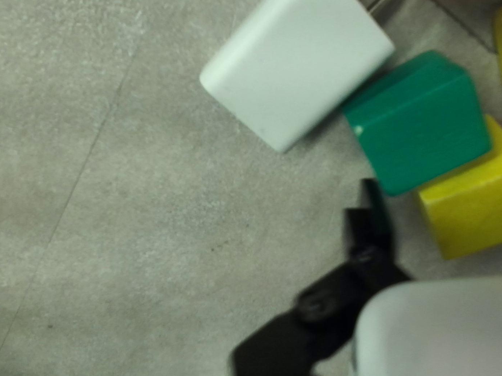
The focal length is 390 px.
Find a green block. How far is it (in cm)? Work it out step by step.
Location: (413, 115)
Edge pixels: (364, 149), (475, 92)
Size in pixels = √((475 − 364)² + (149 − 92)²) = 125 px
Physical size ≈ 3.9 cm
Distance from the camera = focal length × physical size / size in pixels = 390 × 3.9 / 125 = 12.2 cm
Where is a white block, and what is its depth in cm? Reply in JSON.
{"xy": [310, 45], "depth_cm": 11.8}
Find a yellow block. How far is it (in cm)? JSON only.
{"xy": [479, 201], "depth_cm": 14.3}
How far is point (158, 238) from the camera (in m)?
0.184
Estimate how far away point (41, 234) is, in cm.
17.8
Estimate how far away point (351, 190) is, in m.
0.178
